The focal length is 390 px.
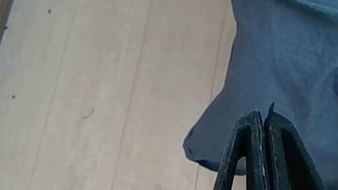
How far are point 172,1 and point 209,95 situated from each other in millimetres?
214

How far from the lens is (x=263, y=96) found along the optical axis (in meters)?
0.373

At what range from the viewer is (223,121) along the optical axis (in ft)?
1.452

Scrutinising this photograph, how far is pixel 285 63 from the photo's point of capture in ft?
1.173

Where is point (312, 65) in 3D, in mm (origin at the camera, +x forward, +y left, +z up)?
(347, -133, 28)

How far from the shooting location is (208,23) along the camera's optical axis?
0.835 metres

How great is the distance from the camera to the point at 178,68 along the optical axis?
83.0 centimetres

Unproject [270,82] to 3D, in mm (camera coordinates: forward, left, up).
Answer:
(365, -98, 12)

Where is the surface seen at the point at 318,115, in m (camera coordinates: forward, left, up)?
(0.355, -0.143, -0.019)

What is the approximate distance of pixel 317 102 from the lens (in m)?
0.351

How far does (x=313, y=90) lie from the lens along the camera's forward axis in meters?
0.350

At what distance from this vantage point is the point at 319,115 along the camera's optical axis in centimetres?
35.4

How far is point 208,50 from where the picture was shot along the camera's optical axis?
82.7 cm
